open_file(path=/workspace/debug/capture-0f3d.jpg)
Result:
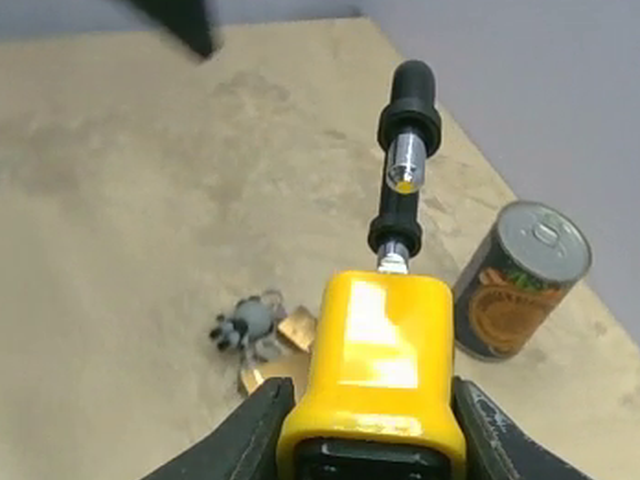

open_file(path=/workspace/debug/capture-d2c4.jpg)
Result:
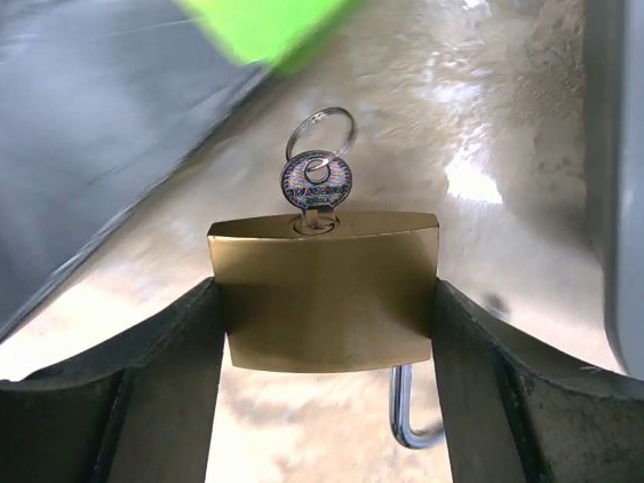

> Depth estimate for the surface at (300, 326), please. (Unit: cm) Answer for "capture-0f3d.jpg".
52.1 centimeters
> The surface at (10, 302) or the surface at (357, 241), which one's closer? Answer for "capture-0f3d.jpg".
The surface at (10, 302)
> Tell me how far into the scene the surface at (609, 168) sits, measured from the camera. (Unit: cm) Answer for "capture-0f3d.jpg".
61.1 centimeters
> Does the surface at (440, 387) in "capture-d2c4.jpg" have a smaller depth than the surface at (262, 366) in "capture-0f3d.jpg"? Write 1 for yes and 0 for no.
1
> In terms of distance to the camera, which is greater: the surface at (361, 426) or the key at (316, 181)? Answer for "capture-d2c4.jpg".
The surface at (361, 426)
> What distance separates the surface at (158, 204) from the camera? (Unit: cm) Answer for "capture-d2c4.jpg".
17.4 centimeters
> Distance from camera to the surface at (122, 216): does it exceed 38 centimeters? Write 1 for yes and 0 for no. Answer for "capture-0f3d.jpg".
1
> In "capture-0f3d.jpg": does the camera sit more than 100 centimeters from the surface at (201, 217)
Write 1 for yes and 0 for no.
0
